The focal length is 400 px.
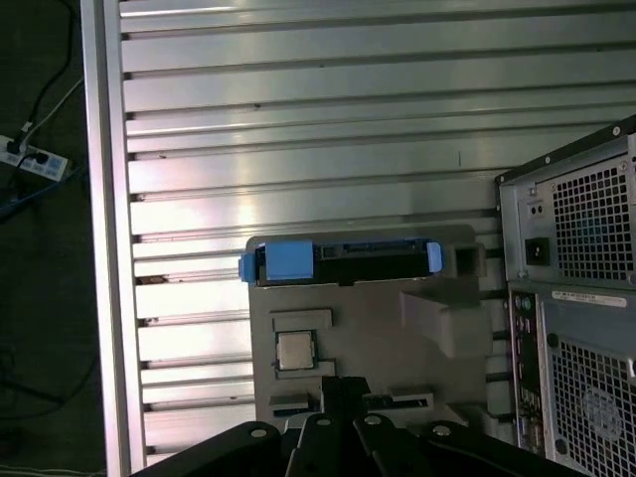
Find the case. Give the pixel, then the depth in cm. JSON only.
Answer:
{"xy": [576, 298], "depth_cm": 27.4}

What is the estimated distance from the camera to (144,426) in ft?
1.212

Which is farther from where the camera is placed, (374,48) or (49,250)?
(49,250)

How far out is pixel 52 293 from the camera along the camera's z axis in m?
1.175

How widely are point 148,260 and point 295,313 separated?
0.150m

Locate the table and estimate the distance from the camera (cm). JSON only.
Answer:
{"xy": [298, 99], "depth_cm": 38.7}

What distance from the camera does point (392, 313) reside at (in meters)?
0.370

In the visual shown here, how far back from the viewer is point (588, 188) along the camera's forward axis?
280mm

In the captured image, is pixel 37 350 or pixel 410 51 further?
pixel 37 350

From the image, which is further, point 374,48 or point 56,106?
point 56,106

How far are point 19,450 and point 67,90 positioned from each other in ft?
3.605

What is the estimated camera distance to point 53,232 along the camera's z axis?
118.6 cm

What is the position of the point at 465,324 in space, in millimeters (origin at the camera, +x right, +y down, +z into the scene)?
(89, 48, 233)

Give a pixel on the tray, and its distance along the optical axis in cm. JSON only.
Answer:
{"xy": [397, 349], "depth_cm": 36.8}

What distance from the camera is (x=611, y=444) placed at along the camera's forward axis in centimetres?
25.3

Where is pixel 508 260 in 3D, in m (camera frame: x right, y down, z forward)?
(0.183, 0.017, 0.373)

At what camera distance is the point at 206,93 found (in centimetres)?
38.5

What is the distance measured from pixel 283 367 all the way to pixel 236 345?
0.053m

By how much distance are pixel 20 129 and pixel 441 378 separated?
4.651 feet

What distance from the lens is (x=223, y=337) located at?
1.229 feet

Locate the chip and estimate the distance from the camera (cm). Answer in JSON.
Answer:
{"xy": [290, 351], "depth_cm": 35.7}
